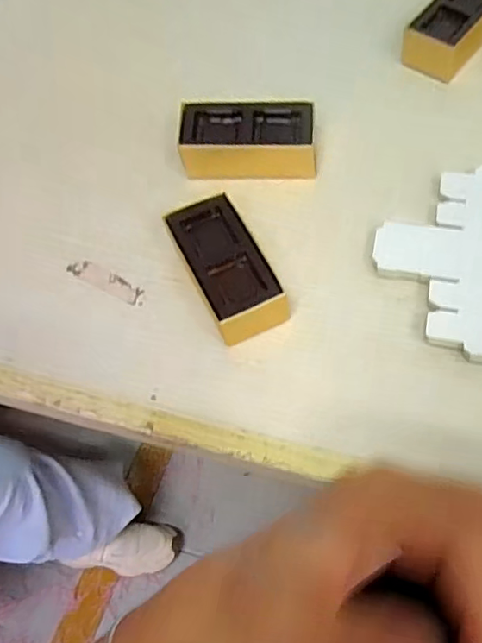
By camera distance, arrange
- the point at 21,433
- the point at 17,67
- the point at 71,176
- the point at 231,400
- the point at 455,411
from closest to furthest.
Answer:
the point at 455,411
the point at 231,400
the point at 71,176
the point at 17,67
the point at 21,433

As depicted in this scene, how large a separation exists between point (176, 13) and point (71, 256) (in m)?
0.324

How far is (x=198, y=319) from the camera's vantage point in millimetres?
422

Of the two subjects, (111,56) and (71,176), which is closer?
(71,176)

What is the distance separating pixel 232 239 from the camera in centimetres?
42.9

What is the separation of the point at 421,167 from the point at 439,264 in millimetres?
107

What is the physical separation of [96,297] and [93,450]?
0.742 meters

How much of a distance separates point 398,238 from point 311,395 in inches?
6.08

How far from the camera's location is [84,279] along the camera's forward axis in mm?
466

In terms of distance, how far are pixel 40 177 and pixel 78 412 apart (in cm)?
23.5

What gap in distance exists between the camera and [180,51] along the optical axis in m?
0.623

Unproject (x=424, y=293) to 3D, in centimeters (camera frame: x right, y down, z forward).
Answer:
(14.6, -1.7, 39.0)

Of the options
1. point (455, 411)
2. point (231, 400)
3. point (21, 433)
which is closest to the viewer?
point (455, 411)

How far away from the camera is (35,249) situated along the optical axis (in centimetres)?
48.4

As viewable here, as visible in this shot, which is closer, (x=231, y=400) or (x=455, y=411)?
(x=455, y=411)

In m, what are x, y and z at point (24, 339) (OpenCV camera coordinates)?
(-0.158, 0.026, 0.437)

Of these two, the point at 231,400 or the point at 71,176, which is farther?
the point at 71,176

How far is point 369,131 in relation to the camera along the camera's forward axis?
509 mm

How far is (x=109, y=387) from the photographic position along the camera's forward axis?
1.317 feet

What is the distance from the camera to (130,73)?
0.603m

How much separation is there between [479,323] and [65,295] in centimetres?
32.6

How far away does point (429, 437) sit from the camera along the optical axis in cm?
32.7

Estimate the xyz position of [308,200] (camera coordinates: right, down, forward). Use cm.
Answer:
(6.5, -9.3, 47.3)
